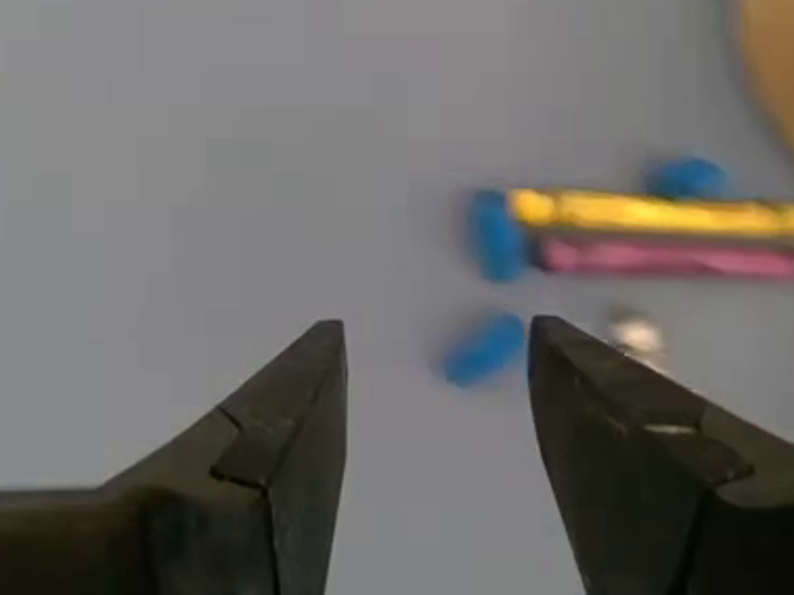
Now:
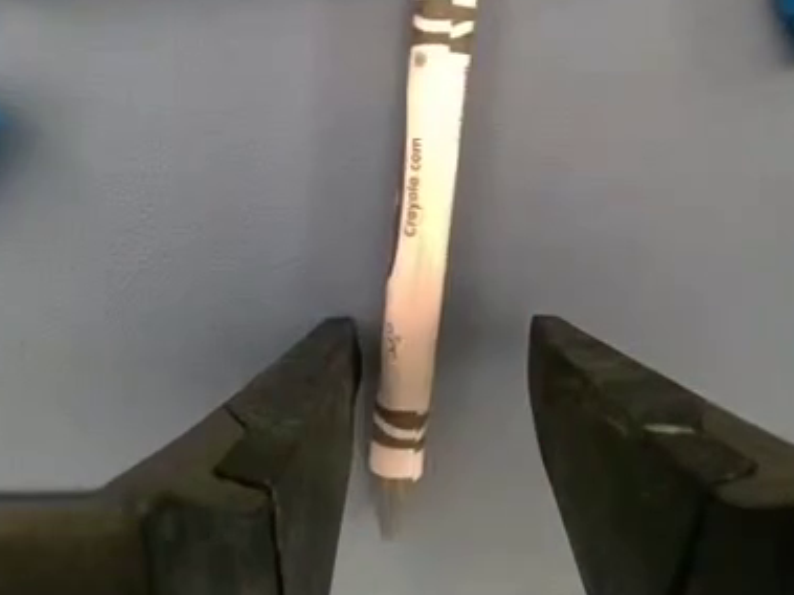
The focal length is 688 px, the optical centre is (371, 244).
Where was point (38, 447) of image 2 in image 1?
[502, 507]
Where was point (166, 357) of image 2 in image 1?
hidden
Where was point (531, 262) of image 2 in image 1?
hidden
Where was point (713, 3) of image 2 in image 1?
out of view
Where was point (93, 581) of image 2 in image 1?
on the gripper
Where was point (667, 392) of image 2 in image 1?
on the gripper
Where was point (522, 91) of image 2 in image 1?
[785, 364]
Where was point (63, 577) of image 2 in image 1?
on the gripper
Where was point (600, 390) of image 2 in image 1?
on the gripper
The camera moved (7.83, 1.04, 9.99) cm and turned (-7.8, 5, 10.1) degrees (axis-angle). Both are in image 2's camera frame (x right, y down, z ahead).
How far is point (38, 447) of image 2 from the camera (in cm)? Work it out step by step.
In image 1: (502, 507)
Lens distortion: small
Corrected for the turn = (502, 507) rotated by (7.8, -5, -10.1) degrees = (471, 382)
Parallax in x = 471 - 38 = 433 px
Pixels from centre = 471 - 371 = 100 px
Depth = (focal length * move right - pixels from centre * move ahead) / parallax = (688 * 7.83 - 100 * 9.99) / 433 = (5387.04 - 999) / 433 = 4388.04 / 433 = 10.1 cm
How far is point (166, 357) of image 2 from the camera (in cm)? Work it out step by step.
In image 1: hidden, so can't triangulate
Depth: about 10.1 cm
